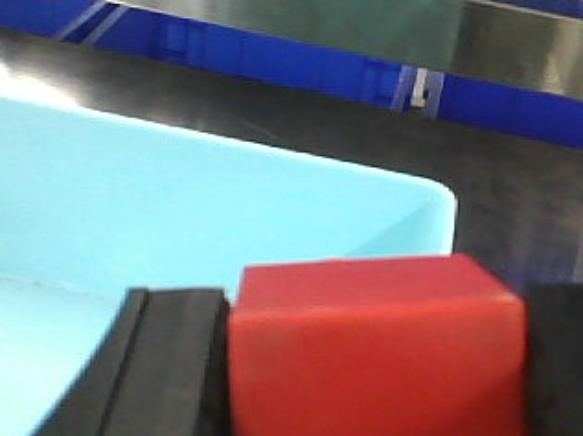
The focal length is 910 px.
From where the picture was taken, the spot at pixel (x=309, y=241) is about 42.9 cm away.
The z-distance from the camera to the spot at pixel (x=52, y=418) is 9.1 cm.
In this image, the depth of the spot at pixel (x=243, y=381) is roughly 10.0 cm.
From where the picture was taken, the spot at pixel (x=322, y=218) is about 42.1 cm away.
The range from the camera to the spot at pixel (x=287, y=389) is 10.0 cm.
